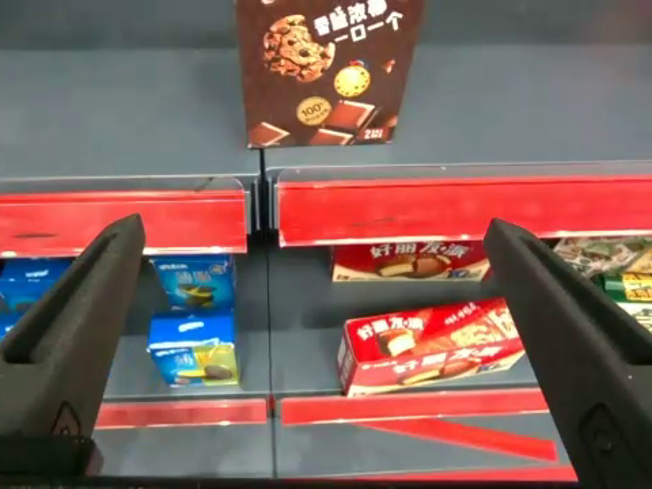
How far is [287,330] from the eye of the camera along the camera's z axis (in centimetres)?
65.0

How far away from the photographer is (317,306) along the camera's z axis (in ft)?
2.223

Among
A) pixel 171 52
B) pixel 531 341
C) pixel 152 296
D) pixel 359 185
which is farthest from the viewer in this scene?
pixel 152 296

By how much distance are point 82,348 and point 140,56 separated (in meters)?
0.311

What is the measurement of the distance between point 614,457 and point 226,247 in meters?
0.233

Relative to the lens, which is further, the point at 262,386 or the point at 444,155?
the point at 262,386

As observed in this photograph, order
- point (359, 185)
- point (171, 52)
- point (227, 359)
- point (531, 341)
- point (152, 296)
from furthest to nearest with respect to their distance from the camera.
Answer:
point (152, 296) → point (227, 359) → point (171, 52) → point (359, 185) → point (531, 341)

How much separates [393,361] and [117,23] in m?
0.449

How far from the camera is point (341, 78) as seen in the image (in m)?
0.255

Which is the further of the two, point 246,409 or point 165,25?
point 246,409

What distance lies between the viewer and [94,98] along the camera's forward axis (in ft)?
0.967

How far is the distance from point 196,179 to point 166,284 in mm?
363

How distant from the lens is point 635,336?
3.47 inches

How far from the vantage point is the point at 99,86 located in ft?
0.995

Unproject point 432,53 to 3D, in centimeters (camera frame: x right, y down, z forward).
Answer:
(8.3, -15.0, 35.6)

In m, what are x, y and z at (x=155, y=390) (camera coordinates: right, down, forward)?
(-0.227, 0.195, 0.569)

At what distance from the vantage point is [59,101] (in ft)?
0.954

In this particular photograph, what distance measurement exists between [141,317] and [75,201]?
1.370ft

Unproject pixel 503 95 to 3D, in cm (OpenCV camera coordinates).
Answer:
(12.5, -10.6, 32.7)

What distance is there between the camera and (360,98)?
0.267 meters

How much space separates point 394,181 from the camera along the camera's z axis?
0.280m

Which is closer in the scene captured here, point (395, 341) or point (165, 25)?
point (165, 25)

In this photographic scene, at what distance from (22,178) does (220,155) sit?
118 millimetres
